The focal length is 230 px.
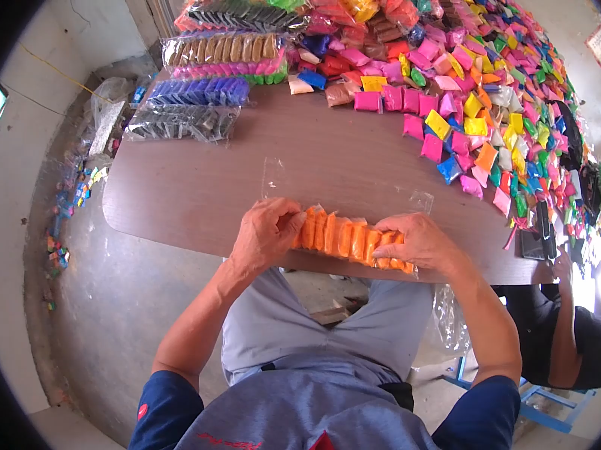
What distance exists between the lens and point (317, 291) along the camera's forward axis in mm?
1005

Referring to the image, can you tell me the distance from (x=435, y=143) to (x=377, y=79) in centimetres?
19.1

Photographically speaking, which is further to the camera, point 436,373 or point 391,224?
point 436,373

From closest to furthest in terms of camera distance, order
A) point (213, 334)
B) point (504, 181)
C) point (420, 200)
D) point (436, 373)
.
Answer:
point (213, 334) → point (420, 200) → point (504, 181) → point (436, 373)

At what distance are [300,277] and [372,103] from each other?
80.3 cm

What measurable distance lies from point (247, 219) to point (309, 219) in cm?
9.4

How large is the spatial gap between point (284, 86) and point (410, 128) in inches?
11.68

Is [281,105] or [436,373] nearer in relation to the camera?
[281,105]

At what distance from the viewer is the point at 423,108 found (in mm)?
427

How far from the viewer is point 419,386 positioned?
2.908 feet

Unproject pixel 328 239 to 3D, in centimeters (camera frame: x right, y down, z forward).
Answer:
(4.2, 2.2, 34.7)

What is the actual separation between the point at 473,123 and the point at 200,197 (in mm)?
610

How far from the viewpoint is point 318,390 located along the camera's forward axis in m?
0.303

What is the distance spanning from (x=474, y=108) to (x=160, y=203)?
737 millimetres

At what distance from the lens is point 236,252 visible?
313mm

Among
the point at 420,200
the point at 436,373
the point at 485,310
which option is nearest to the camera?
the point at 485,310

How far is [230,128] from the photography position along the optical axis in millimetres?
413

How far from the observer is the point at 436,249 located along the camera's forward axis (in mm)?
272

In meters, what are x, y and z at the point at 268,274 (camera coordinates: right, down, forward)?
(-0.077, 0.117, 0.541)

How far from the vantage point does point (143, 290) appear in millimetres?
964

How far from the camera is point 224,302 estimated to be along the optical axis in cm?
29.6

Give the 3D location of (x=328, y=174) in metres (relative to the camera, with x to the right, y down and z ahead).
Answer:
(0.049, -0.092, 0.409)

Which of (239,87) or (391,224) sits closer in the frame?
(391,224)
